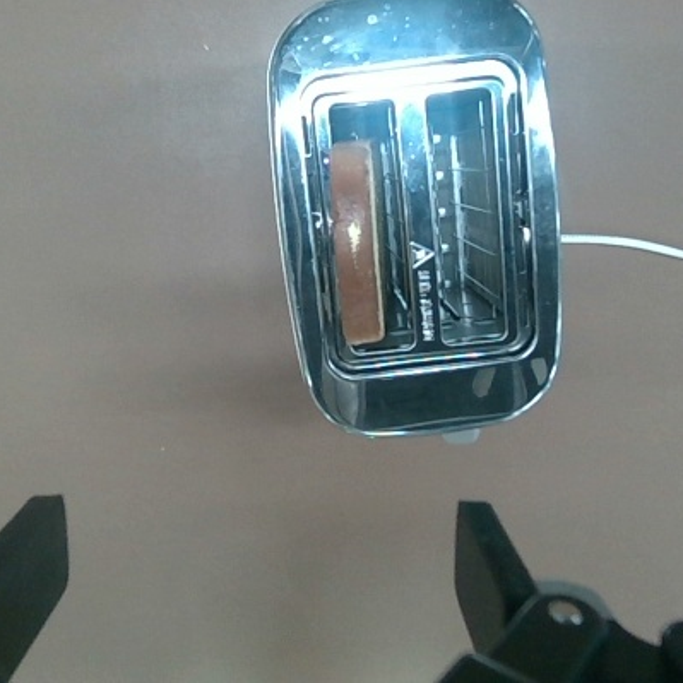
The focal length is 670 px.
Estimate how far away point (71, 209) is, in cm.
54.7
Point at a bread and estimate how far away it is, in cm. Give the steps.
Pixel: (358, 249)
Opposite edges: (349, 143), (362, 344)
Size in the image = sqrt((362 - 349)^2 + (344 - 143)^2) = 201 px
Physical size ≈ 10.2 cm
Distance = focal length * physical size / size in the image = 670 * 10.2 / 201 = 34.0 cm
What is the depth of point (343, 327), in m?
0.34
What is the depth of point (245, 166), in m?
0.54
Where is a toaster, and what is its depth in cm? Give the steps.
Pixel: (415, 204)
Opposite edges: (277, 223), (557, 203)
Size in the image = sqrt((557 - 277)^2 + (223 - 203)^2) = 281 px
Physical size ≈ 15.6 cm
Distance = focal length * physical size / size in the image = 670 * 15.6 / 281 = 37.2 cm
